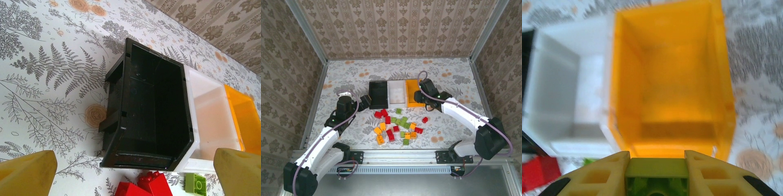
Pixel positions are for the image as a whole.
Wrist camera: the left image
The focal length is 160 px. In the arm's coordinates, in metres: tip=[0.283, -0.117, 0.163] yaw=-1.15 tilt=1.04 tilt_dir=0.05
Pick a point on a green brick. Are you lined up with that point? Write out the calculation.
Green brick: pixel (196, 183)
Where the gripper would land if it went straight down: (74, 170)
Error right in the image ≈ 0.205 m
Error up in the image ≈ -0.016 m
Image right, in the arm's axes = (cos(yaw), sin(yaw)) = (cos(-1.15), sin(-1.15)) = (0.408, -0.913)
Image up, in the arm's axes = (-sin(yaw), cos(yaw)) = (0.913, 0.408)
Move = error right × image right + error up × image up = 0.205 × (0.408, -0.913) + (-0.016) × (0.913, 0.408) = (0.069, -0.194) m
New position = tip + move = (0.283, -0.117) + (0.069, -0.194) = (0.352, -0.311) m
Distance to move = √(0.069² + (-0.194)²) = 0.206 m
Lined up (within 0.02 m)? 0.206 ≥ 0.02, so no
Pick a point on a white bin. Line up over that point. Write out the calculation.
White bin: pixel (208, 106)
Where the gripper would land if it went straight down: (74, 170)
Error right in the image ≈ 0.253 m
Error up in the image ≈ 0.133 m
Image right, in the arm's axes = (cos(yaw), sin(yaw)) = (cos(-1.15), sin(-1.15)) = (0.408, -0.913)
Image up, in the arm's axes = (-sin(yaw), cos(yaw)) = (0.913, 0.408)
Move = error right × image right + error up × image up = 0.253 × (0.408, -0.913) + 0.133 × (0.913, 0.408) = (0.225, -0.177) m
New position = tip + move = (0.283, -0.117) + (0.225, -0.177) = (0.508, -0.294) m
Distance to move = √(0.225² + (-0.177)²) = 0.286 m
Lined up to begin with (within 0.02 m)? 0.286 ≥ 0.02, so no
